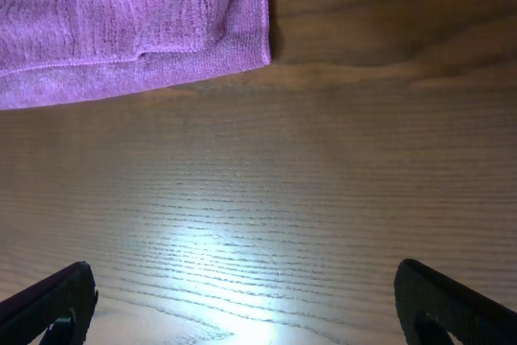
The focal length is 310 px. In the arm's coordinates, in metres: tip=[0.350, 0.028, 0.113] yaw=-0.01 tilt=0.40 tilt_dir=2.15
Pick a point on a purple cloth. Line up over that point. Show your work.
Purple cloth: pixel (32, 53)
Spot straight below the gripper: (280, 204)
Gap right in the image ≈ -0.186 m
Gap up in the image ≈ 0.109 m
Image right, in the arm's axes = (cos(yaw), sin(yaw)) = (cos(-0.01), sin(-0.01)) = (1.000, -0.010)
Image up, in the arm's axes = (-sin(yaw), cos(yaw)) = (0.010, 1.000)
Move = gap right × image right + gap up × image up = -0.186 × (1.000, -0.010) + 0.109 × (0.010, 1.000) = (-0.185, 0.111) m
New position = tip + move = (0.350, 0.028) + (-0.185, 0.111) = (0.165, 0.139) m
Length of the move = √((-0.185)² + 0.111²) = 0.216 m
Lined up before moving (within 0.02 m)? 0.216 ≥ 0.02, so no
